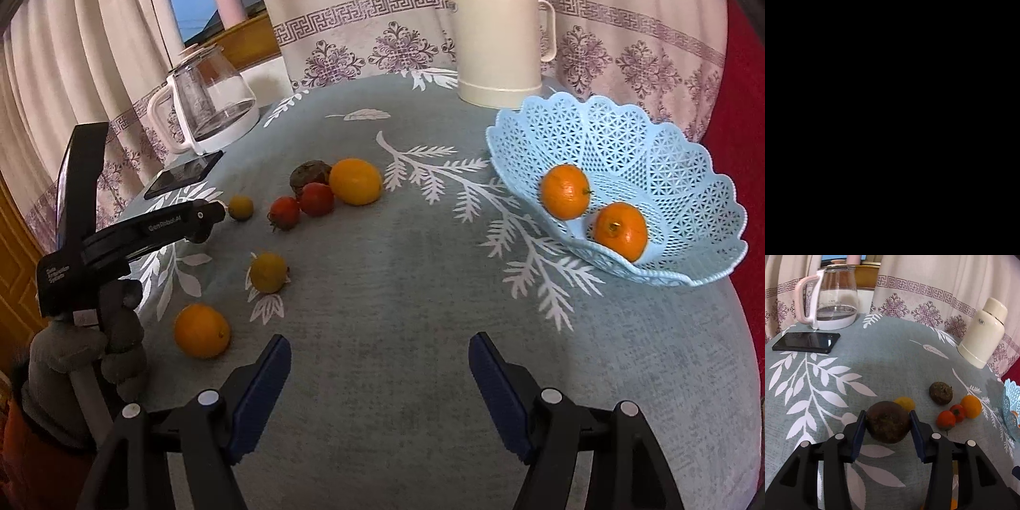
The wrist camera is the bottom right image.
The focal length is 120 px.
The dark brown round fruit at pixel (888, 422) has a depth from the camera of 10.1 cm.
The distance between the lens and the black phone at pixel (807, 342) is 20.1 cm.
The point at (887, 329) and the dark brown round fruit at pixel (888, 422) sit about 29.0 cm from each other.
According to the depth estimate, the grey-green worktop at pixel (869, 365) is 20.5 cm from the camera.
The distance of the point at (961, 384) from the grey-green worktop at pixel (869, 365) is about 19.6 cm.
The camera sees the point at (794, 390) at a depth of 13.2 cm.
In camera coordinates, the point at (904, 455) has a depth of 11.8 cm.
